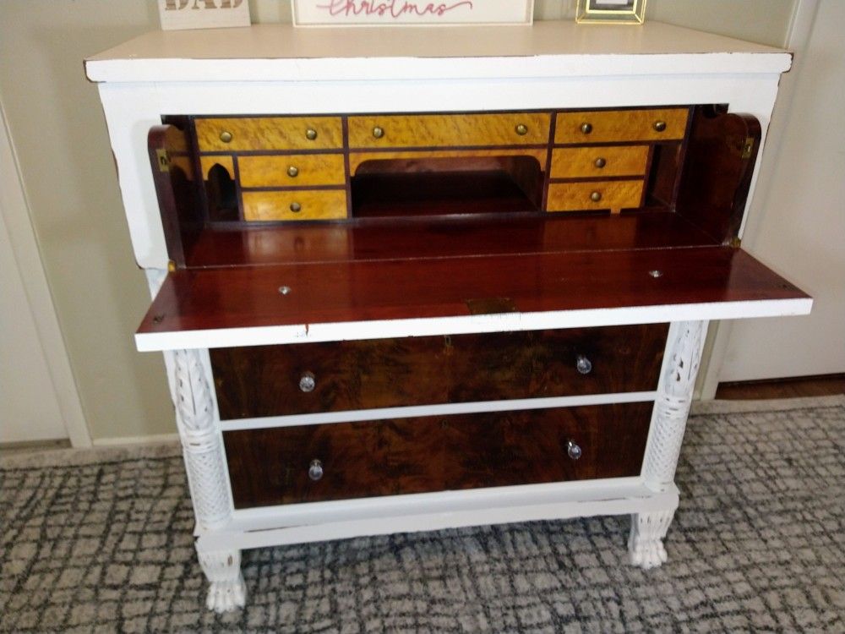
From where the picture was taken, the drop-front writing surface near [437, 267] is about 1.63 metres away.
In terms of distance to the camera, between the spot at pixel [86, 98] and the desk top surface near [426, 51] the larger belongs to the spot at pixel [86, 98].
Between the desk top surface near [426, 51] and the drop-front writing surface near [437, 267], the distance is 0.34 metres.
